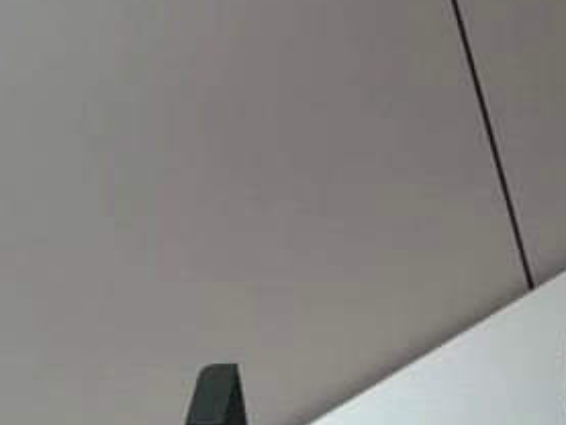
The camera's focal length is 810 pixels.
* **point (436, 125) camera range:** 54.7 cm
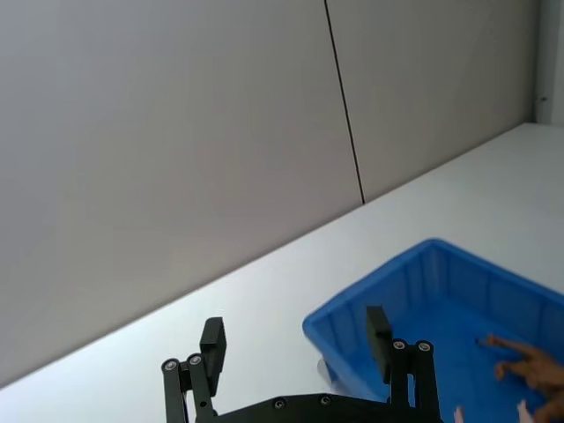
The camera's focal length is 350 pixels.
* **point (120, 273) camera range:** 48.7 cm
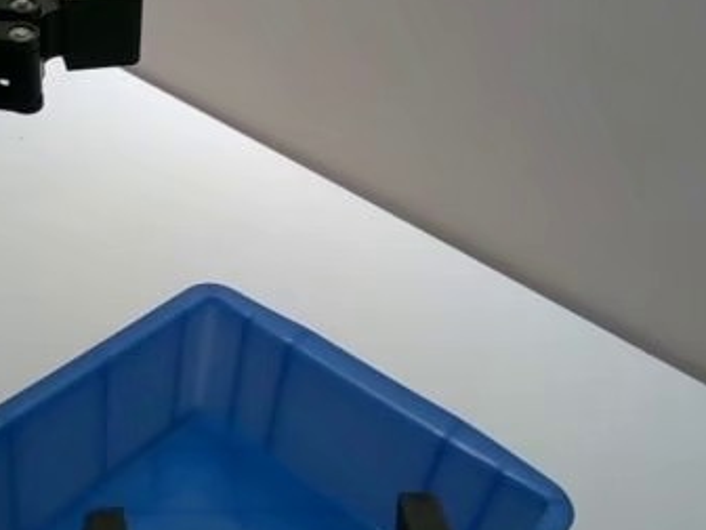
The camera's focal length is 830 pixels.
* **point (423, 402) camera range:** 33.3 cm
